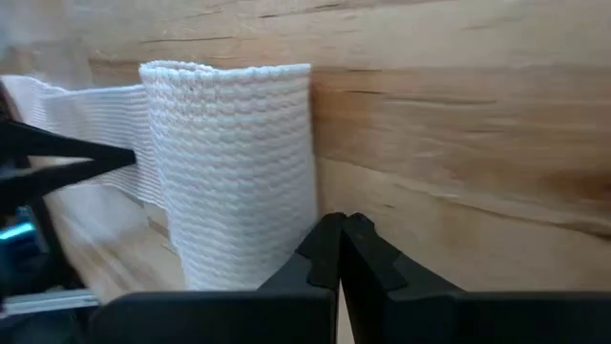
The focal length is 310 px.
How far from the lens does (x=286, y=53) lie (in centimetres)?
9.7

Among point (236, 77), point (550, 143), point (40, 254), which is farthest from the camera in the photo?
point (40, 254)

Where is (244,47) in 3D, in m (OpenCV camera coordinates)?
(-0.023, -0.044, 0.108)

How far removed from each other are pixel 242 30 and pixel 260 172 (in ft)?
0.165

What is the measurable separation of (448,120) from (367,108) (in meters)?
0.022

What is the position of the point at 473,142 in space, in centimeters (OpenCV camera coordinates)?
(3.7, -0.7, 6.9)

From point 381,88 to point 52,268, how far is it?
25.54 inches

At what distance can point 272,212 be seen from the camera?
106mm

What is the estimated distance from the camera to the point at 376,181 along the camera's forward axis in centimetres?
9.0

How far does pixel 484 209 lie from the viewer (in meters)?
0.072

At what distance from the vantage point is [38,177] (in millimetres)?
170

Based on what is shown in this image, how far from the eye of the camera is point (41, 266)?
0.506m

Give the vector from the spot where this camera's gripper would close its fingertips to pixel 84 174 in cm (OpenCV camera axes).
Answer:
(-14.8, -1.8, 7.7)

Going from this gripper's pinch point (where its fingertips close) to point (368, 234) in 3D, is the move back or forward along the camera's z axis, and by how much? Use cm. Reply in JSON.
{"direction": "back", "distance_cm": 2.2}

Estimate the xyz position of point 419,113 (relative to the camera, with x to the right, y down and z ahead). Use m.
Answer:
(0.027, -0.015, 0.075)

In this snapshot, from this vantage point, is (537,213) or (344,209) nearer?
(537,213)

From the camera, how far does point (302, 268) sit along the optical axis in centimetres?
6.7

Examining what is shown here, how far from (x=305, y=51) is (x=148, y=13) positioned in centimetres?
9.6

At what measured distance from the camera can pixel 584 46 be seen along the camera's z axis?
53mm

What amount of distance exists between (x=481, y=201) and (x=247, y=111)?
67mm

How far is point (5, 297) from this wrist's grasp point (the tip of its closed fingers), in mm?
616

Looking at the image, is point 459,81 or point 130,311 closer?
point 130,311

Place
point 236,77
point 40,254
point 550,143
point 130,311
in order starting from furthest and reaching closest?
point 40,254
point 236,77
point 550,143
point 130,311

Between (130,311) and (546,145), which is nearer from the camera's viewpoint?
(130,311)

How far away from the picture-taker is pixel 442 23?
65 mm

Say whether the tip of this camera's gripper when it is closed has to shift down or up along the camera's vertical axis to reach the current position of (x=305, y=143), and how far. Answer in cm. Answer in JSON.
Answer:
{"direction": "up", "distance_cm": 2.8}
